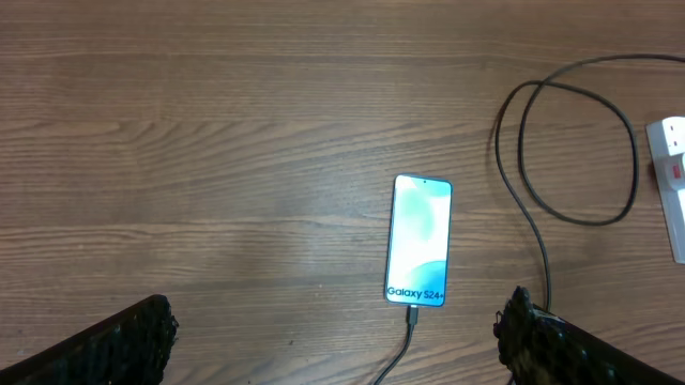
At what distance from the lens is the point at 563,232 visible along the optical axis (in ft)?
1.540

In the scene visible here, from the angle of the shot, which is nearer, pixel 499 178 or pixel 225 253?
pixel 225 253

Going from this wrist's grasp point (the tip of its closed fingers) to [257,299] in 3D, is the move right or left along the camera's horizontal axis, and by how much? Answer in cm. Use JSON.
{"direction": "left", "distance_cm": 9.9}

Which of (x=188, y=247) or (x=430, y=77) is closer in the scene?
(x=188, y=247)

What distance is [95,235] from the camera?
391mm

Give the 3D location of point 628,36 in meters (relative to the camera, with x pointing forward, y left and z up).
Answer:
(0.534, -0.443, 0.242)

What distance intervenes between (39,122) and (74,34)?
0.383 feet

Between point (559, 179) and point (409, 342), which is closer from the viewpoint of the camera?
point (409, 342)

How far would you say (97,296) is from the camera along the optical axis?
0.383 m

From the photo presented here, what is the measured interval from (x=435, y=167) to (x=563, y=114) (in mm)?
215

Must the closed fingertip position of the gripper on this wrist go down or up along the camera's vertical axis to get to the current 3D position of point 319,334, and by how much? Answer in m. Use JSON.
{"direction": "down", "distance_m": 0.132}

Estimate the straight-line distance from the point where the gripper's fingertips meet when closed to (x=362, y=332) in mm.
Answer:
347

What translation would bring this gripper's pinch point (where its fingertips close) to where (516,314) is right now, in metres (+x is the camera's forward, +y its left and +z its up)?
(-0.002, -0.048, 0.001)

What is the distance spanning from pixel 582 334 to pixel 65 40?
22.25 inches

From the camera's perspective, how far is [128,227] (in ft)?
1.303

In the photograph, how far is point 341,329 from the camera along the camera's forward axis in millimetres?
412

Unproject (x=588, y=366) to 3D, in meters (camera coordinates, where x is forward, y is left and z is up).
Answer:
(0.066, -0.047, -0.033)

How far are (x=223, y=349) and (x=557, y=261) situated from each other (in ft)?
1.432

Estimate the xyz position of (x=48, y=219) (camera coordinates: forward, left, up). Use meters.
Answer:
(0.387, 0.331, -0.030)

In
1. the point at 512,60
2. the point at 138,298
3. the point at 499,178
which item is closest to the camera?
the point at 138,298

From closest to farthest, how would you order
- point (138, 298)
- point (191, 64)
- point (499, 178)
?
point (138, 298), point (191, 64), point (499, 178)

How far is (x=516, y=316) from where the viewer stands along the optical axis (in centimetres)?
9.3

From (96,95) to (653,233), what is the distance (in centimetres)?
76.0

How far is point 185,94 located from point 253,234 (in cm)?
19.4

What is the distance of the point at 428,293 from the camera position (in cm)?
42.5

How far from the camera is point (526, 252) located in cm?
45.8

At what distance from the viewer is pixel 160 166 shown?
41.2cm
